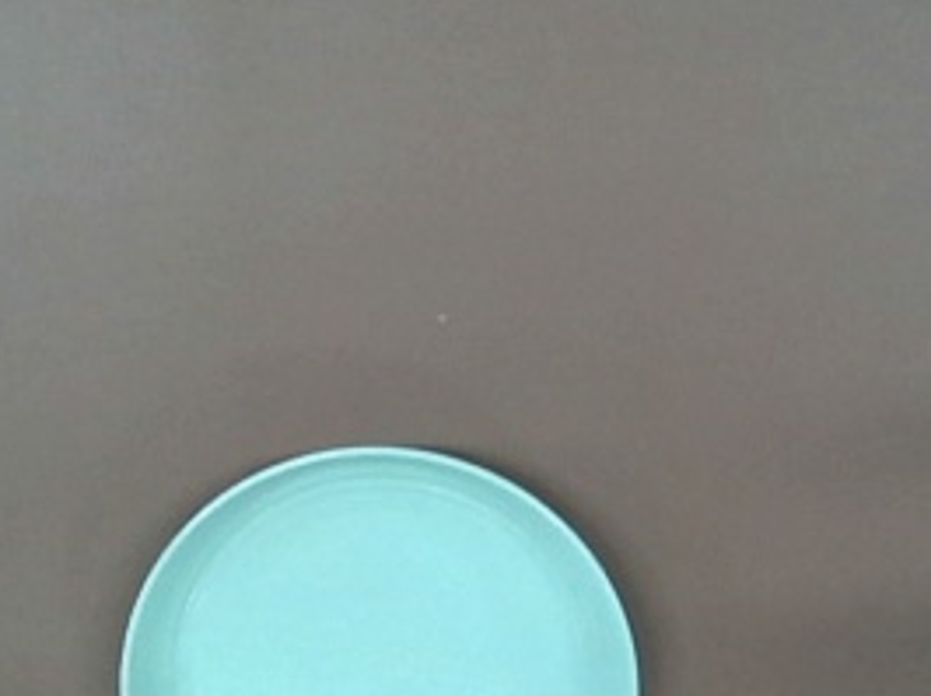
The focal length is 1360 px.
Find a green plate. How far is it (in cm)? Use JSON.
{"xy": [379, 687], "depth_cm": 53.9}
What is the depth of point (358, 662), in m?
0.537
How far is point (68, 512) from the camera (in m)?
0.529
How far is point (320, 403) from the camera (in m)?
0.518
